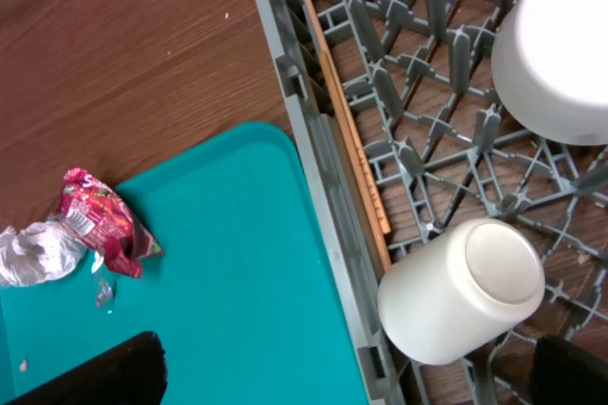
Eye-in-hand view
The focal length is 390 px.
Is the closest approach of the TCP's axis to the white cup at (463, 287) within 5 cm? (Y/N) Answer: N
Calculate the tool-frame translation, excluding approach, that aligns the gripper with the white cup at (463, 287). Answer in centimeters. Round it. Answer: 6 cm to the right and 4 cm down
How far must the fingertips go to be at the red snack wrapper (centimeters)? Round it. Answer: 38 cm
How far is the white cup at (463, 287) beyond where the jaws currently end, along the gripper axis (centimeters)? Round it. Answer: 9 cm
